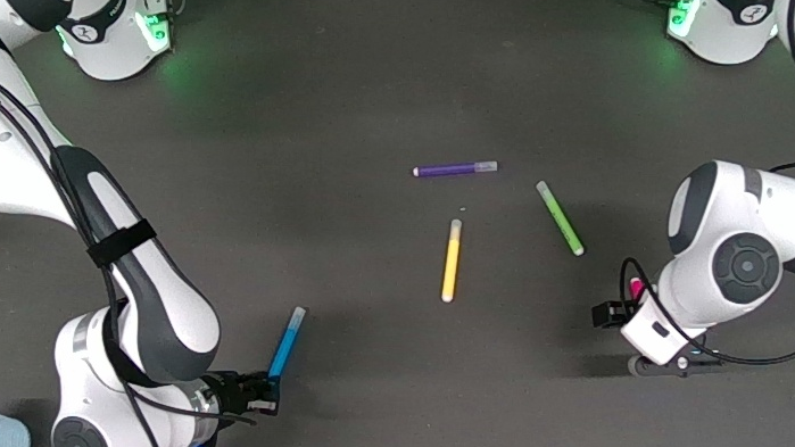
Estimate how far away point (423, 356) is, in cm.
107.9
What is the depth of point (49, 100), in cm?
126.0
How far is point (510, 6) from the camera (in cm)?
127.6
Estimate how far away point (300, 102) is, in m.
1.238
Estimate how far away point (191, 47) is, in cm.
128.2
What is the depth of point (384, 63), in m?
1.245
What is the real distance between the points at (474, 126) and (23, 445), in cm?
82.5
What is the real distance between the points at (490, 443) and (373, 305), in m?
0.264
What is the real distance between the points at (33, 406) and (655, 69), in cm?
109.6
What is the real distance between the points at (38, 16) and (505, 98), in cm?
71.7
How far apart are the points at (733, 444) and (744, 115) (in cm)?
53.2
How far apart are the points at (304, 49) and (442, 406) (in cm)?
65.3
